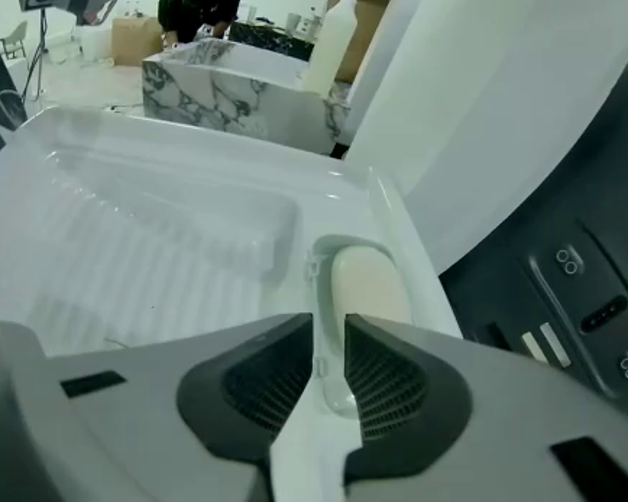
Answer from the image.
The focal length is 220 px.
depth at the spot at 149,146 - 18.7 cm
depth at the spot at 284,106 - 39.6 cm
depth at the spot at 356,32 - 78.9 cm
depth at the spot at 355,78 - 92.0 cm
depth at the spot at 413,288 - 17.2 cm
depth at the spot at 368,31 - 77.5 cm
